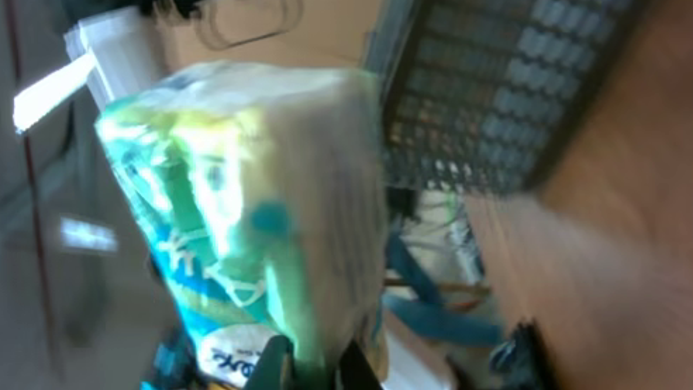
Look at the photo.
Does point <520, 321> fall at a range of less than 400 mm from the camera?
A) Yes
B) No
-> B
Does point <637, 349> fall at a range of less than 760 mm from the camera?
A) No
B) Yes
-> B
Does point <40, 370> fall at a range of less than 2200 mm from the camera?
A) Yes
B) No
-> B
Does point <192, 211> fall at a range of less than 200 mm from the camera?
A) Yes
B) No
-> A
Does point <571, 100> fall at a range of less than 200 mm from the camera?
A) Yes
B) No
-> B
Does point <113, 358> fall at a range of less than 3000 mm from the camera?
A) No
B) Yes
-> A
